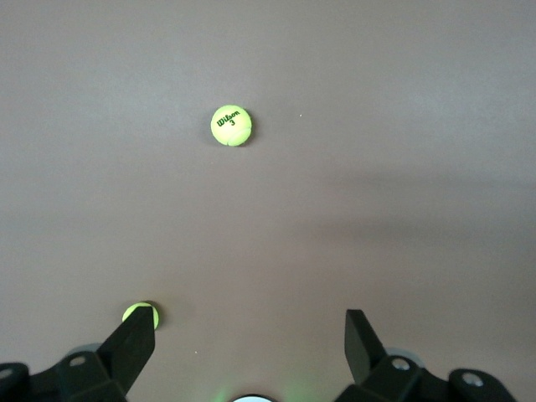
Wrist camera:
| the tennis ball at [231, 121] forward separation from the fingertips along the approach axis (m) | 0.395 |
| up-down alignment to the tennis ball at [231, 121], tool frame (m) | 0.168 up |
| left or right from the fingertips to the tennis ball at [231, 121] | left |
